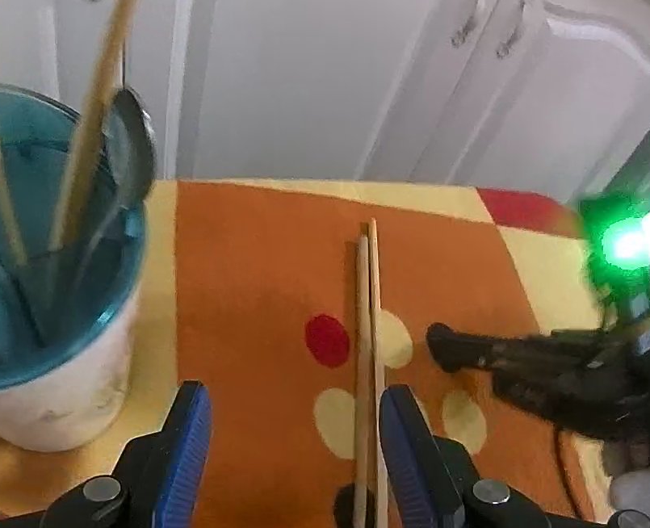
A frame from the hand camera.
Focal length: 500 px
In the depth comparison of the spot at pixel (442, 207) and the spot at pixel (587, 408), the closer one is the spot at pixel (587, 408).
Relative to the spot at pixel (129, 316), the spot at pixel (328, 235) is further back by 18.5 centimeters.
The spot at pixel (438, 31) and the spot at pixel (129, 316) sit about 56.9 centimeters from each other.
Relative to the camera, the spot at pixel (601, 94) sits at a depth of 70.4 centimeters.
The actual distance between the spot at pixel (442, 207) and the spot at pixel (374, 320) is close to 14.1 centimeters.
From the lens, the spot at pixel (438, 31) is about 58.4 centimeters away.
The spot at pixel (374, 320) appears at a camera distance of 31.4 centimeters.
